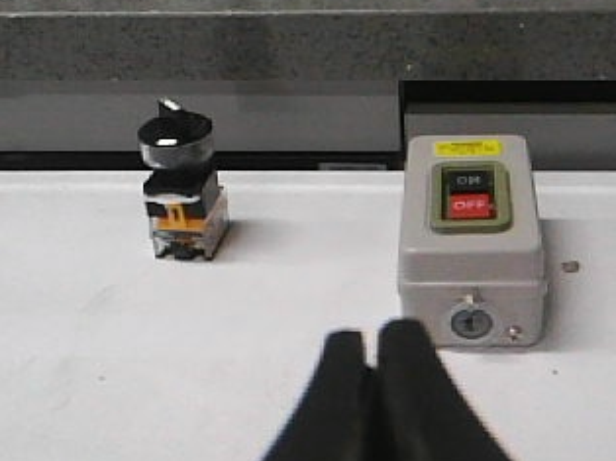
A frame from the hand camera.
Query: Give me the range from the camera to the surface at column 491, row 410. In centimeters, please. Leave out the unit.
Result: 37
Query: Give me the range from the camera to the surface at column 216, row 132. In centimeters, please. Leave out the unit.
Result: 54
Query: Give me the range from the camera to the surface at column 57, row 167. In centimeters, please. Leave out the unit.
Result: 57
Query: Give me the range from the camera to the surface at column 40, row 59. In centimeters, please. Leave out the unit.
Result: 52
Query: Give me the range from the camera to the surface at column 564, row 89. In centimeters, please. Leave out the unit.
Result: 50
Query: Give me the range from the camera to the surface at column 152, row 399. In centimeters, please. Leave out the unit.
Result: 39
